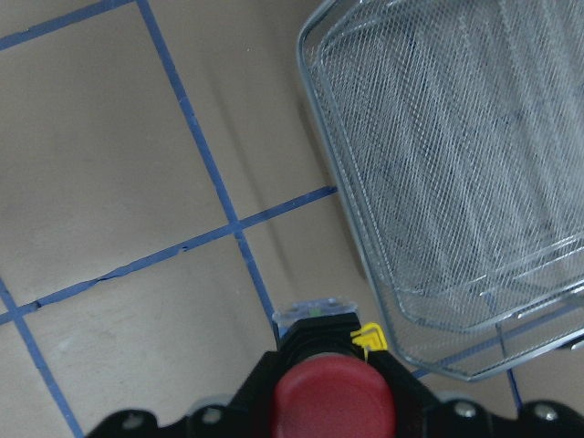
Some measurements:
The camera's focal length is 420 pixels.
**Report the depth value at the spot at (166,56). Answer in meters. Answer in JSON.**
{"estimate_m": 0.410}

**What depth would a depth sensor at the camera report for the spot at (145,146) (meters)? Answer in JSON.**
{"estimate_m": 0.420}

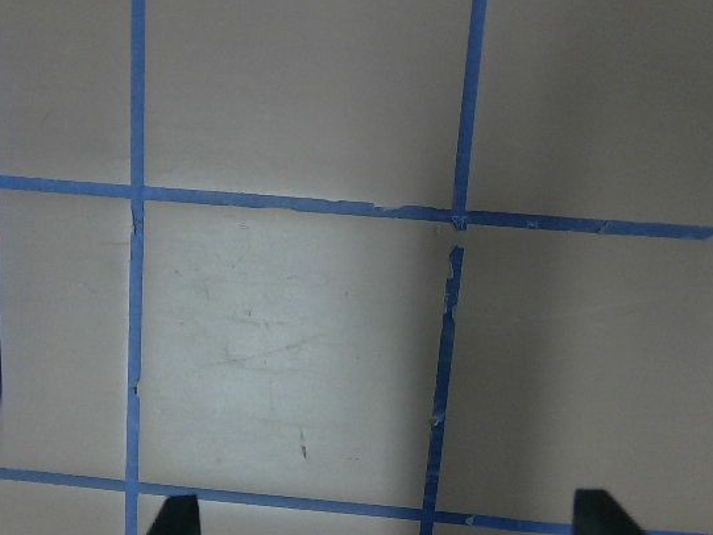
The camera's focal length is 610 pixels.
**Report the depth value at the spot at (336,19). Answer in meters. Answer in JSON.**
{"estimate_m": 0.434}

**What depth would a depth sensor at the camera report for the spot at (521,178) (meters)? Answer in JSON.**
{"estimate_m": 0.447}

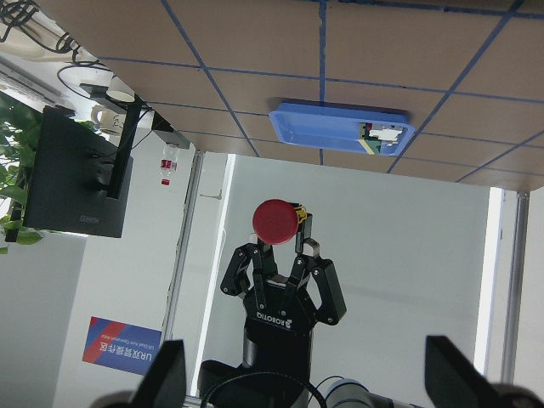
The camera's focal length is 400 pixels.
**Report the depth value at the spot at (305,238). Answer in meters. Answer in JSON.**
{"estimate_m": 0.409}

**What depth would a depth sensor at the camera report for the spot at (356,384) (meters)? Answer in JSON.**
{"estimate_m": 0.601}

